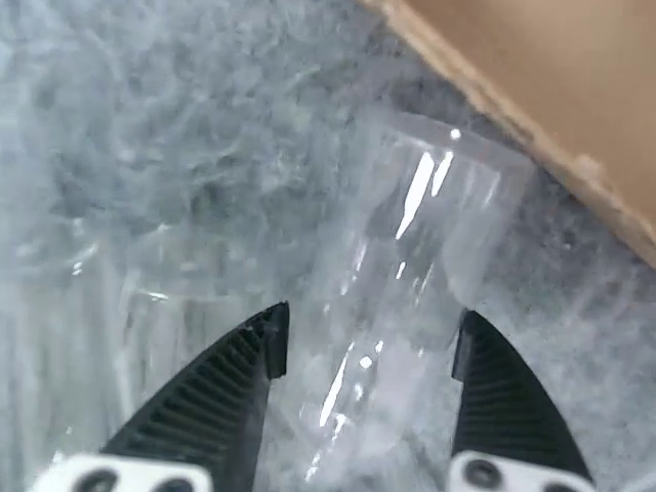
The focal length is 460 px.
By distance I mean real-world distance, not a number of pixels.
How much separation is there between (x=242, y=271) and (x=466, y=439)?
3.60 inches

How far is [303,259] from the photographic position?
152 mm

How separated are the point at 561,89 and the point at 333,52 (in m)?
0.07

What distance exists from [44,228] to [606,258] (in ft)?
0.60

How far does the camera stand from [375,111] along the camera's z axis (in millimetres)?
139

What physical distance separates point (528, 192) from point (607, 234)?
30 mm

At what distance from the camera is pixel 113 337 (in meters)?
0.16

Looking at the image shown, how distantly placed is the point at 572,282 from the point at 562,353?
0.086 feet

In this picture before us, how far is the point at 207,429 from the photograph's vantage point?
0.281 ft

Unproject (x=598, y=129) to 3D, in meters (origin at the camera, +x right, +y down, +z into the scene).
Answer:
(0.079, -0.035, 0.140)

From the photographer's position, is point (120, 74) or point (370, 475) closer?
point (120, 74)

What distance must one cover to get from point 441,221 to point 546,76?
0.170ft

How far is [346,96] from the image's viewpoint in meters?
0.14

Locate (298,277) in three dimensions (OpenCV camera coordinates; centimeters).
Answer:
(-1.3, 1.0, 15.4)

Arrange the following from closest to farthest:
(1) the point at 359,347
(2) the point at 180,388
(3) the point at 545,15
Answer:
(2) the point at 180,388, (3) the point at 545,15, (1) the point at 359,347

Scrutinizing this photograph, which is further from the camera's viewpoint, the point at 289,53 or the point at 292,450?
the point at 292,450

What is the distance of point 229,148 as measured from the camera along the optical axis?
0.466 feet

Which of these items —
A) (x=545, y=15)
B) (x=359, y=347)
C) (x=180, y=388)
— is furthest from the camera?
(x=359, y=347)

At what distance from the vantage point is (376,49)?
135 millimetres

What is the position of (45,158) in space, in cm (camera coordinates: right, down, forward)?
(-9.0, -2.7, 14.3)

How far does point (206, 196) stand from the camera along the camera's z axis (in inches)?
5.75

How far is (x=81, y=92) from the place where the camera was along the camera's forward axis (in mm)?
138

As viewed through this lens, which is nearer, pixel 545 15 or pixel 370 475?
pixel 545 15
